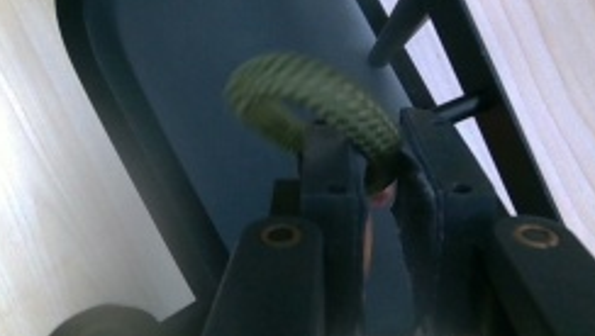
depth margin point (x=154, y=271) over point (x=469, y=25):
8.3 inches
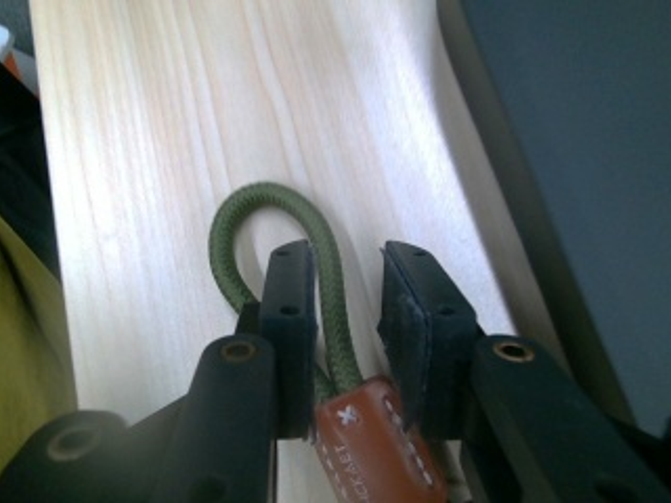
depth margin point (x=91, y=72) over point (x=590, y=189):
1.2 inches
